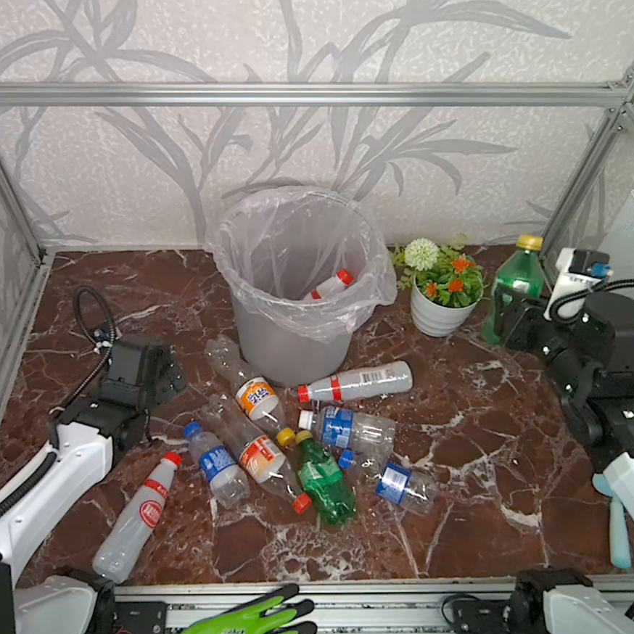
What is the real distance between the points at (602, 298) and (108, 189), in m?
0.938
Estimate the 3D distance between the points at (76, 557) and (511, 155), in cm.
108.5
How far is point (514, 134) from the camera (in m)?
1.053
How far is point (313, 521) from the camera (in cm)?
84.9
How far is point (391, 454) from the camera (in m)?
0.917
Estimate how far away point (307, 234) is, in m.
0.983
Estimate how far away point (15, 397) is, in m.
0.993
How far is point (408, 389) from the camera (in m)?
0.967
